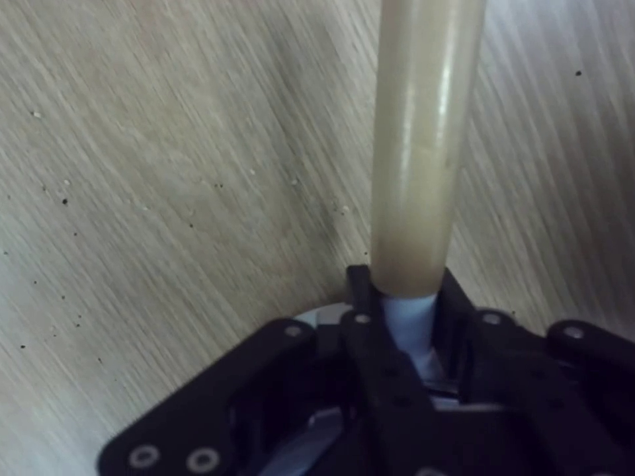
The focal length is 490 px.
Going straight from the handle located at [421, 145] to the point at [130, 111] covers 13.5 cm.
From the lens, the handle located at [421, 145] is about 11.9 cm away.
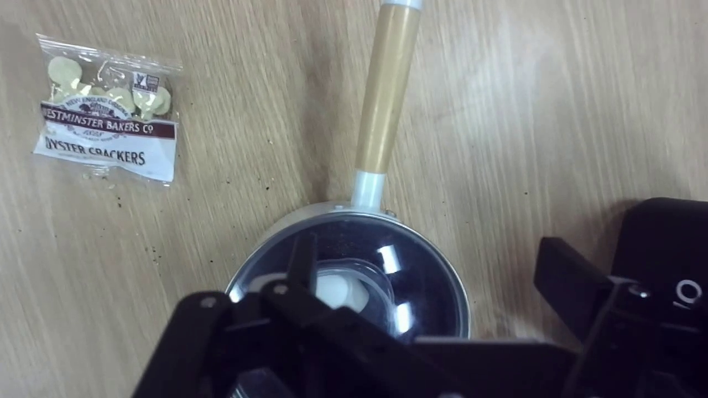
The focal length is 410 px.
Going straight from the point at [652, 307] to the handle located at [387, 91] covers 17.9 cm.
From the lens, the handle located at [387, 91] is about 24.8 cm away.
